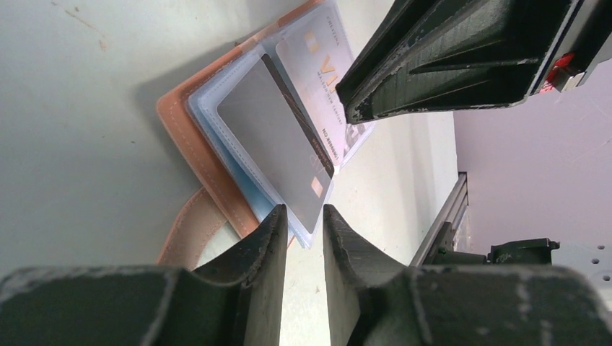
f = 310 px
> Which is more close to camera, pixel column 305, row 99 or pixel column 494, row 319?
Pixel column 494, row 319.
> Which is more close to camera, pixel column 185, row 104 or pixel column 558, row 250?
Pixel column 185, row 104.
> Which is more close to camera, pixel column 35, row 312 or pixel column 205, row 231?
Pixel column 35, row 312.
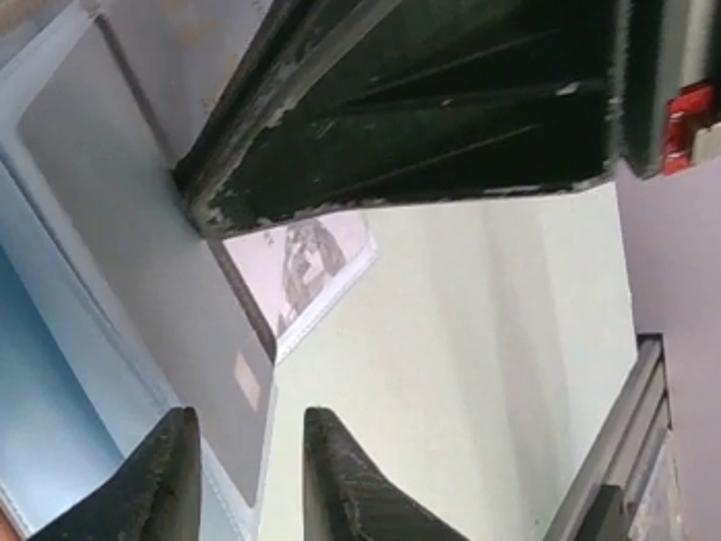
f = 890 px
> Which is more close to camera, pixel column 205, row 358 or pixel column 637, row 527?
Pixel column 205, row 358.
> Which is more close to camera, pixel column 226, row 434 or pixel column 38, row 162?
Pixel column 38, row 162.
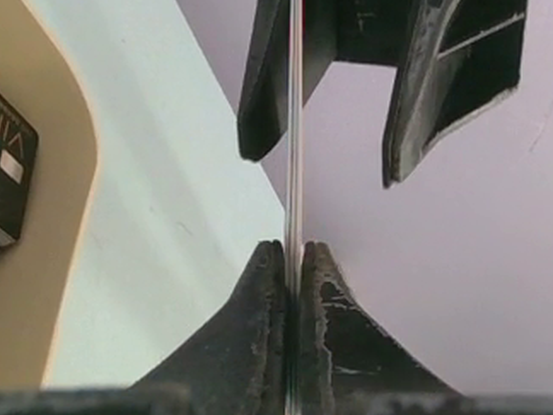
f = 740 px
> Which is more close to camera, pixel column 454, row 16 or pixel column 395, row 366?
Pixel column 395, row 366.
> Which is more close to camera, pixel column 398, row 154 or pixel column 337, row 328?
Pixel column 337, row 328.
